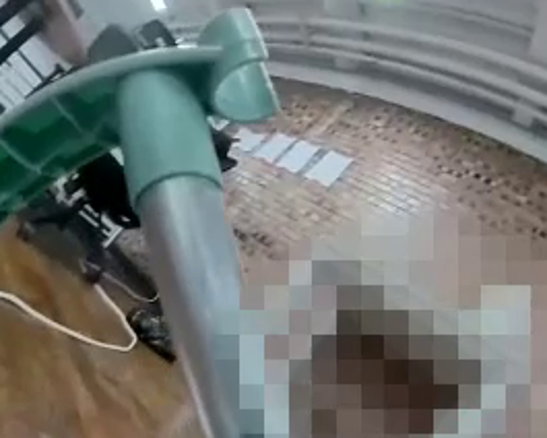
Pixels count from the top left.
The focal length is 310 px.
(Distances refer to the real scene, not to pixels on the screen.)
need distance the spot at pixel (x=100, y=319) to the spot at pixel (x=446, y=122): 2422 millimetres
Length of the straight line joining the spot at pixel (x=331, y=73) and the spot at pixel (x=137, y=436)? 3177 millimetres
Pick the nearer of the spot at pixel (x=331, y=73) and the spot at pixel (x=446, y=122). the spot at pixel (x=446, y=122)
